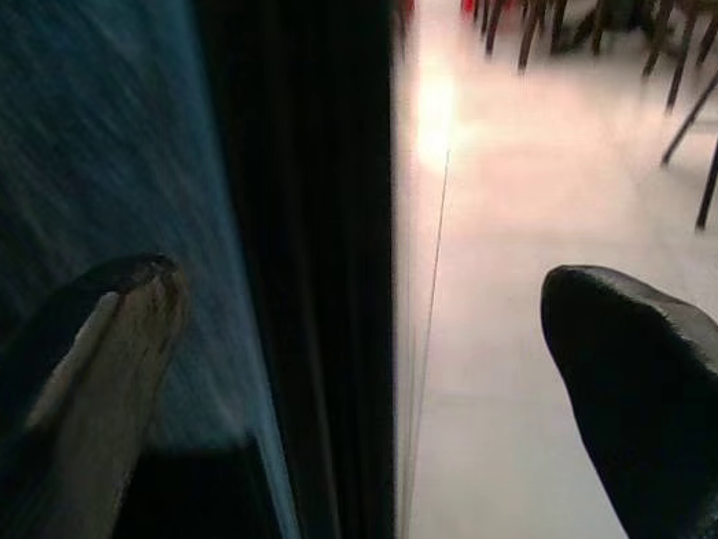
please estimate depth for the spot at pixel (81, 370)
From the viewpoint of this photo, the spot at pixel (81, 370) is 6.2 centimetres away.
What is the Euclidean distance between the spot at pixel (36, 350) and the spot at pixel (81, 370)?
Measured point to point, the spot at pixel (36, 350) and the spot at pixel (81, 370) are 0.7 centimetres apart.
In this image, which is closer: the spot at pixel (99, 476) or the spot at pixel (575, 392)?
Of the spot at pixel (99, 476) and the spot at pixel (575, 392), the lower depth value goes to the spot at pixel (99, 476).
